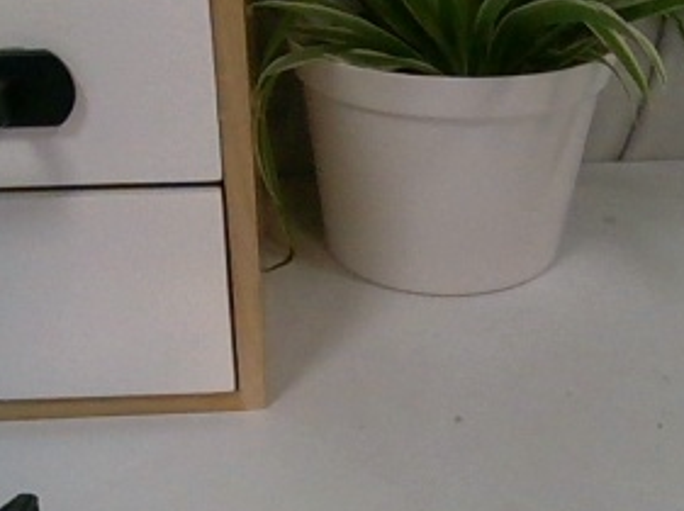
Relative to the camera, is point column 558, row 222 nearer than point column 181, row 42?
no

i need the depth for point column 621, row 30
Give it in centimeters.
Estimated at 42.6 centimetres.

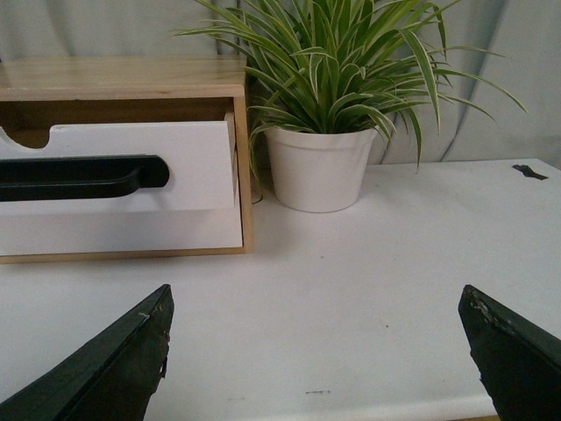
Relative to the camera, is point column 244, row 171 nearer than point column 499, row 227?
yes

i need the depth for point column 231, row 62
Give it in centimeters.
Estimated at 47.8 centimetres.

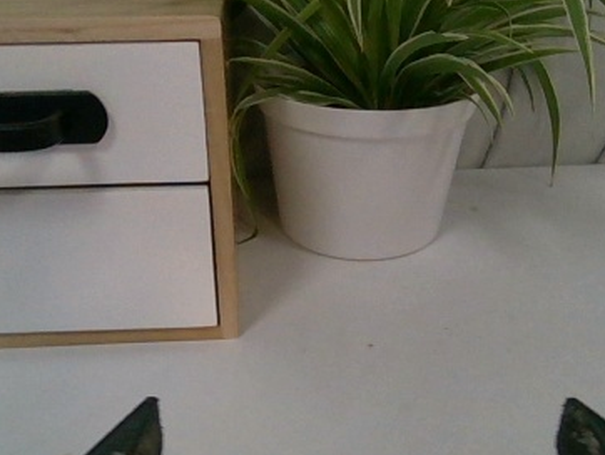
Relative to the camera, is point column 131, row 360 nearer than point column 124, row 445?
no

i need the depth for point column 94, row 158
Give it in centimeters.
Estimated at 37.3 centimetres.

